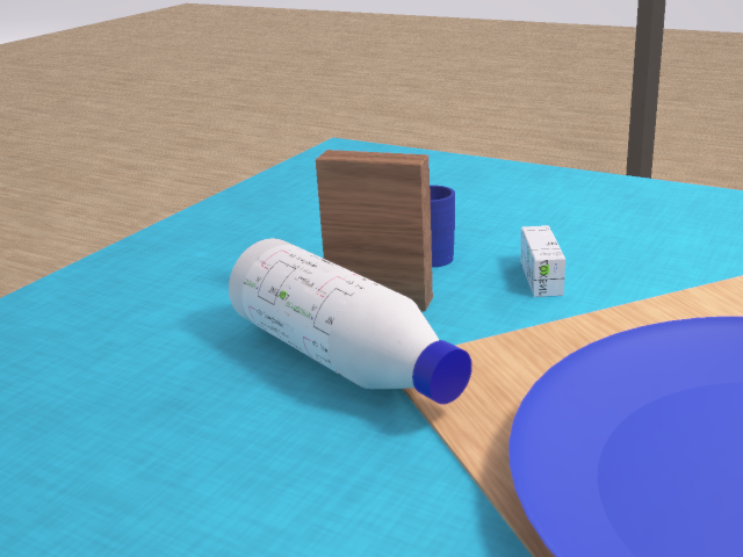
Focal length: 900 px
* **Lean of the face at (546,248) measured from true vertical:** 90°
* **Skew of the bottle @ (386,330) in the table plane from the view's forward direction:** 39°
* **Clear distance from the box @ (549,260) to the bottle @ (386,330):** 4.5in
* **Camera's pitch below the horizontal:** 25°
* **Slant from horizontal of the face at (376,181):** 90°
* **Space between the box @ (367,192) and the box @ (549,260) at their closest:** 2.6in
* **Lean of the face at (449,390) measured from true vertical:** 0°
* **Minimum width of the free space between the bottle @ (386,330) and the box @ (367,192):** 0.6in
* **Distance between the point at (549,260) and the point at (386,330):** 6.4in
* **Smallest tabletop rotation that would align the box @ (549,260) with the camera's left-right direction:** 90°
